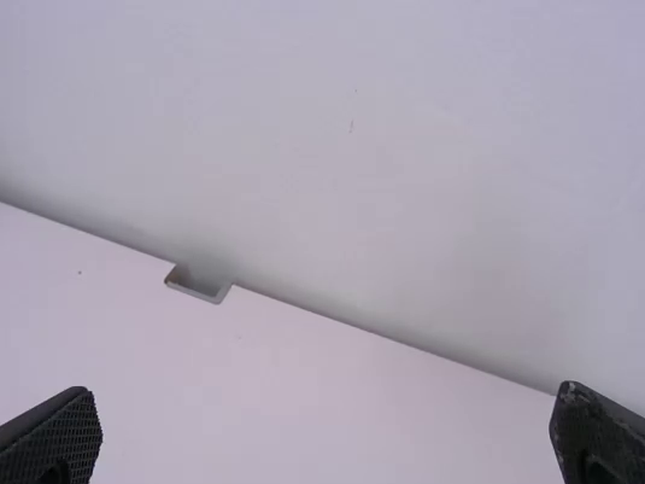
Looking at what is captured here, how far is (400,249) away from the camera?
433mm

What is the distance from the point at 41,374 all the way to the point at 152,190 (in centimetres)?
19.9

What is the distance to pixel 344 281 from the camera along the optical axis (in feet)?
1.562

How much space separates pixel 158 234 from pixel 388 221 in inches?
10.26

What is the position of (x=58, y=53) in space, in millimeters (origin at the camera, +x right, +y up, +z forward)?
(-241, 172, 424)

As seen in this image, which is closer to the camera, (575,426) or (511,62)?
(575,426)

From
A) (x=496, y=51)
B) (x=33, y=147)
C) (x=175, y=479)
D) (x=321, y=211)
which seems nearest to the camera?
(x=496, y=51)

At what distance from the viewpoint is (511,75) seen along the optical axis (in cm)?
32.0

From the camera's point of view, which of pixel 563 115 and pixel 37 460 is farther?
pixel 563 115

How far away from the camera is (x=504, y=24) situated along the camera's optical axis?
0.304 metres

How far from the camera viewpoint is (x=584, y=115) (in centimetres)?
32.0

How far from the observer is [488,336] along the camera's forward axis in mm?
459

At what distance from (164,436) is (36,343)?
0.146 meters

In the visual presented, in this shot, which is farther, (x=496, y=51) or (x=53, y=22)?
(x=53, y=22)

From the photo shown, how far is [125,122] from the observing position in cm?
44.6

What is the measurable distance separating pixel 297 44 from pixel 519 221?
0.223m

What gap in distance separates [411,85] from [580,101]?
0.114 metres

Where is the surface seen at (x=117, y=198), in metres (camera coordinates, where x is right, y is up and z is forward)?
(-0.222, 0.047, 0.509)

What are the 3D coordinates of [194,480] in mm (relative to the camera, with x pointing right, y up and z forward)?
(-94, -176, 347)

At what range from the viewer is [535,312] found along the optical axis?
42.6 cm

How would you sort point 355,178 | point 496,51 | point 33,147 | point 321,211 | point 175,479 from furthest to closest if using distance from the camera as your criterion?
point 33,147 > point 321,211 > point 355,178 > point 175,479 > point 496,51

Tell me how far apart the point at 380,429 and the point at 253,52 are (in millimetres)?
325

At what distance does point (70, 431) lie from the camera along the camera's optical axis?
0.085 meters
